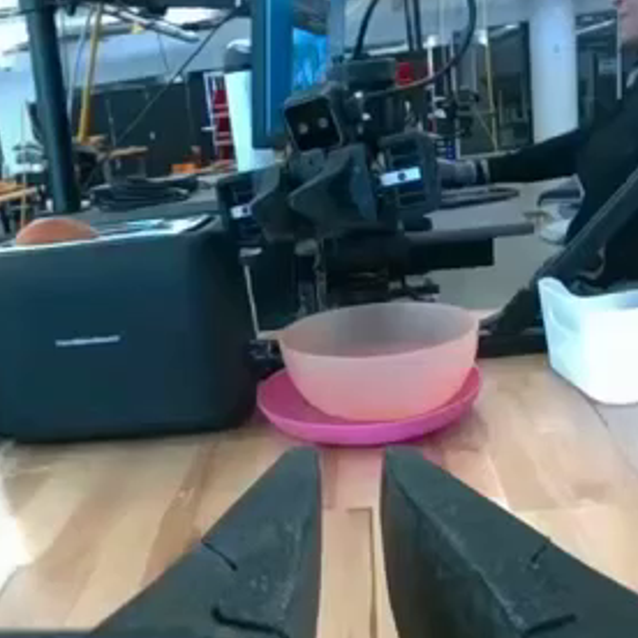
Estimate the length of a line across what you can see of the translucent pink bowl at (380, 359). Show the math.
True size ~ 15.4 cm
Edges: (285, 361), (472, 361)
Size in pixels = 472 - 285 = 187 px
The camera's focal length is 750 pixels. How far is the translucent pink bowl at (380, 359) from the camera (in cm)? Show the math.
Distance = focal length * true size / size in pixels = 750 * 15.4 / 187 = 61.8 cm
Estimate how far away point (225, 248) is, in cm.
64.2
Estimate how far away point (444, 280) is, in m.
1.15
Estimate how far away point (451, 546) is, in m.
0.07
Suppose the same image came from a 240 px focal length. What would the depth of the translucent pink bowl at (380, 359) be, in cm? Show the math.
Distance = focal length * true size / size in pixels = 240 * 15.4 / 187 = 19.8 cm
